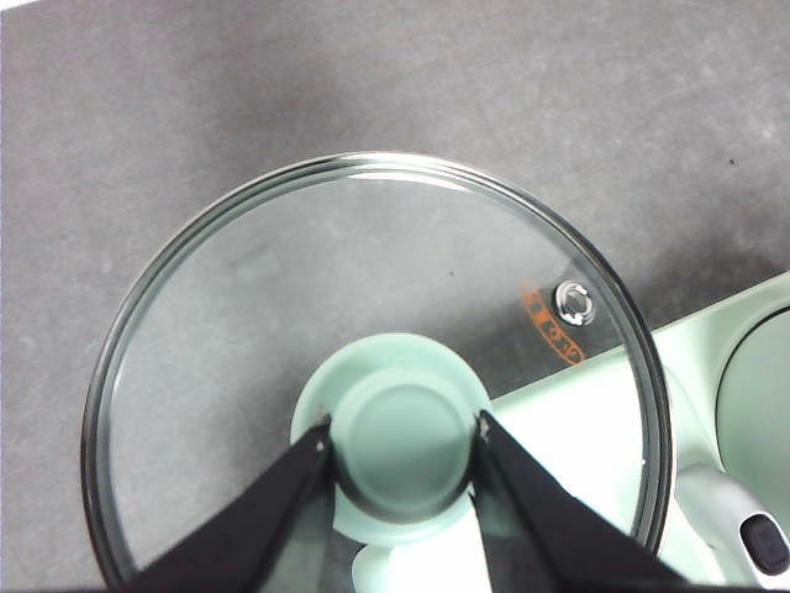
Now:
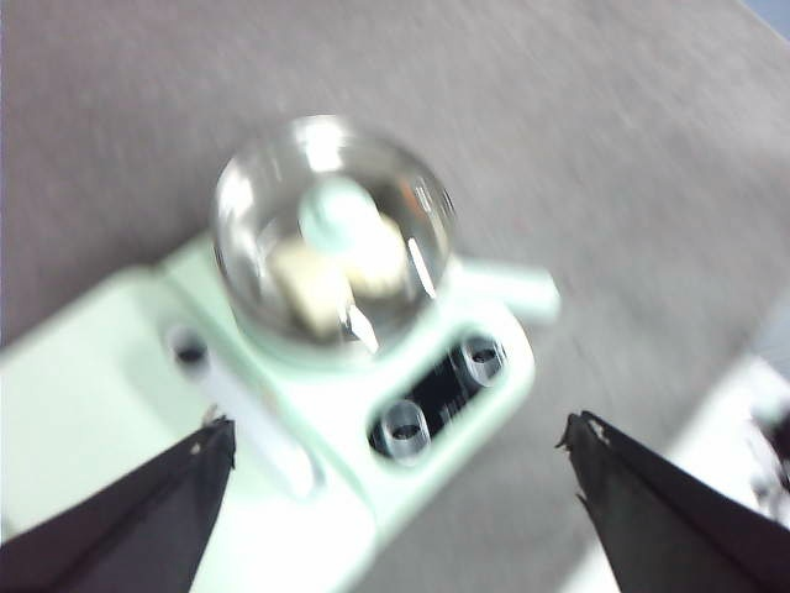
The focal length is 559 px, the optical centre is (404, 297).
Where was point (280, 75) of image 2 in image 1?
[774, 95]
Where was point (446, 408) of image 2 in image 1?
out of view
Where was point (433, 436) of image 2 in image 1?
out of view
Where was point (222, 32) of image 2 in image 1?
[714, 19]
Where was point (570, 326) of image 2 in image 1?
out of view
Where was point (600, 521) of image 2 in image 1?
on the gripper
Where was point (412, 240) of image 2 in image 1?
out of view
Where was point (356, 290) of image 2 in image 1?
out of view
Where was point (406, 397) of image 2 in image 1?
out of view
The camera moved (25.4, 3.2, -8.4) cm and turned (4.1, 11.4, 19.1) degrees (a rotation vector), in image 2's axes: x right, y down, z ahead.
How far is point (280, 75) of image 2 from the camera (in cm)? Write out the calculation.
In image 1: (774, 95)
Lens distortion: small
Corrected for the turn = (774, 95) rotated by (-4.1, -11.4, -19.1) degrees = (558, 75)
Disparity in x = 558 - 280 = 278 px
Pixels from centre = 558 - 404 = 154 px
Depth = (focal length · move right - pixels from centre · move ahead) / disparity = (559 · 25.4 - 154 · (-8.4)) / 278 = (14198.6 - (-1293.6)) / 278 = 15492.2 / 278 = 55.7 cm
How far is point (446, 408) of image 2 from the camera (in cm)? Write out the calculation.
In image 1: out of view, so can't triangulate
Depth ≈ 42.3 cm
